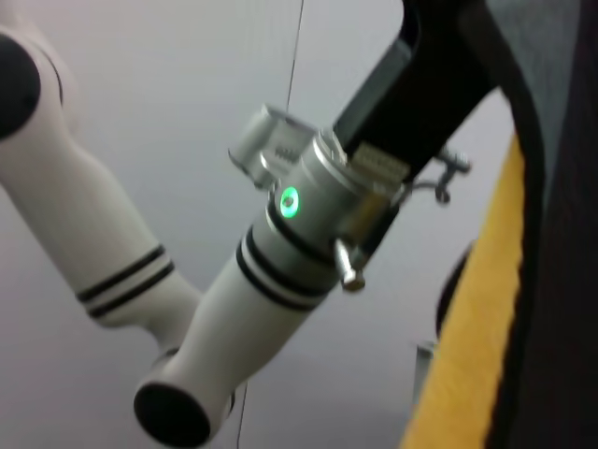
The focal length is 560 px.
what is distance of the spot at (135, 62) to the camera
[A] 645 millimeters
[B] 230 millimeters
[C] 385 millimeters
A

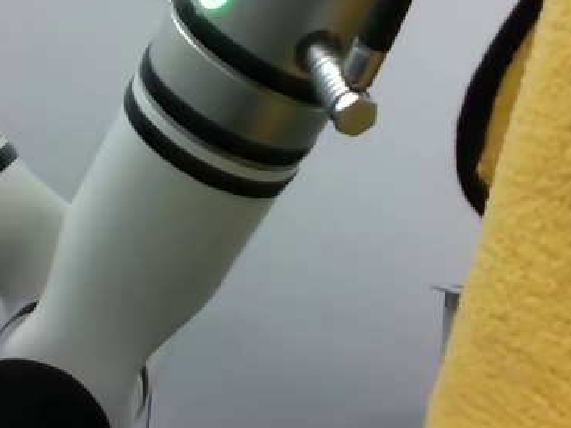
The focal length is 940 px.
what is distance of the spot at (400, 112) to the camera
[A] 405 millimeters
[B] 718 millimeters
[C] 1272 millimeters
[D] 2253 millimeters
B

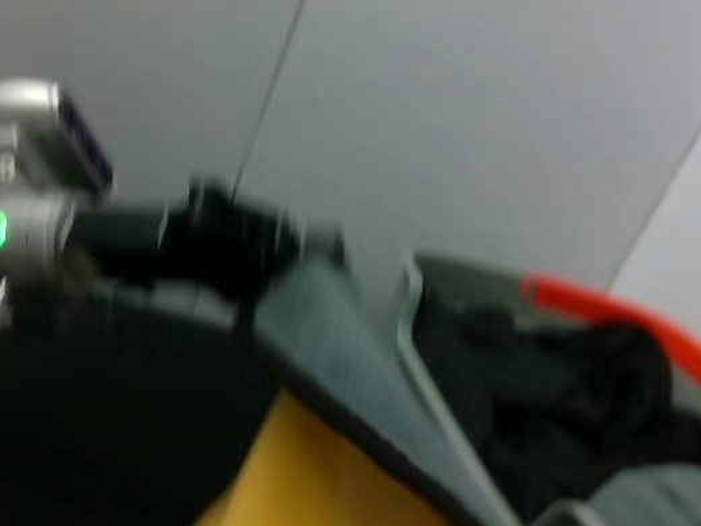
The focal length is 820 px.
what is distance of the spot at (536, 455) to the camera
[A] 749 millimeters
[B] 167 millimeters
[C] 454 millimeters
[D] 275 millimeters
C

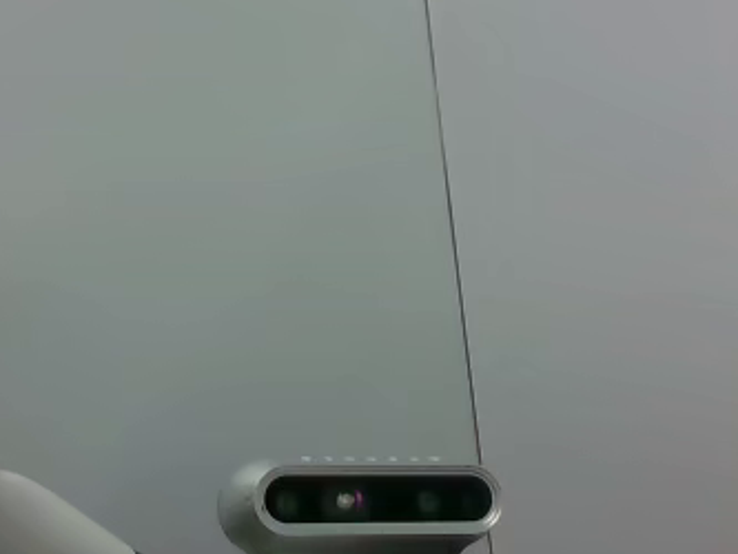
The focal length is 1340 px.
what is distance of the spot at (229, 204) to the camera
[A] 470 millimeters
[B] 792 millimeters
B

